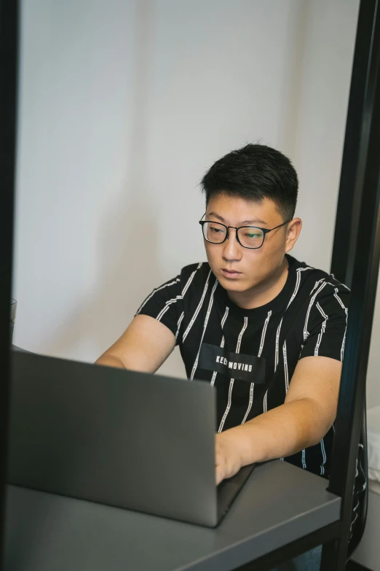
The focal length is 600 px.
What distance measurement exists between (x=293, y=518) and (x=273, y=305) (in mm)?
767

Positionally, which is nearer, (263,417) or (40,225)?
(263,417)

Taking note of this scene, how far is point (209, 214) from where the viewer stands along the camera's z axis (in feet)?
5.00

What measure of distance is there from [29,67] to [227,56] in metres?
0.75

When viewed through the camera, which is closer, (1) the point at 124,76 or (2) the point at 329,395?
(2) the point at 329,395

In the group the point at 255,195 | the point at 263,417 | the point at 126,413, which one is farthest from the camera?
the point at 255,195

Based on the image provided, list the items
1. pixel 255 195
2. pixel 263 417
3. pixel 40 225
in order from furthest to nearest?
1. pixel 40 225
2. pixel 255 195
3. pixel 263 417

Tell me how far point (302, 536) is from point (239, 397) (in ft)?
2.22

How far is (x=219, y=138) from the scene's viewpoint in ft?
7.17

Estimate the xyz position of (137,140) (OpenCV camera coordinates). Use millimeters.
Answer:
(-174, -478, 1988)

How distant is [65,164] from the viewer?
6.11 feet

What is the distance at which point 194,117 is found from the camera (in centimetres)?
212

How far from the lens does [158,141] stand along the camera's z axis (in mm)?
2043

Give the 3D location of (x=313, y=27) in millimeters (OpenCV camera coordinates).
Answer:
(481, -1005, 2350)

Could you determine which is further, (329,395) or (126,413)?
(329,395)

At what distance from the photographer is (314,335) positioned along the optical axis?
1396 mm

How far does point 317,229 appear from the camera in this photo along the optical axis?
2512 mm

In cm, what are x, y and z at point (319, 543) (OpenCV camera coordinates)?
(19, 39, 90)

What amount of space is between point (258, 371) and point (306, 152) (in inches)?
48.6

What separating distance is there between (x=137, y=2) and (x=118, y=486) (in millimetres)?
1584

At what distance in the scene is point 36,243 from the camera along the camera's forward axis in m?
1.85

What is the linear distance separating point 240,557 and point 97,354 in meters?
1.34

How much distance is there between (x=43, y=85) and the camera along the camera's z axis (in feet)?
5.82
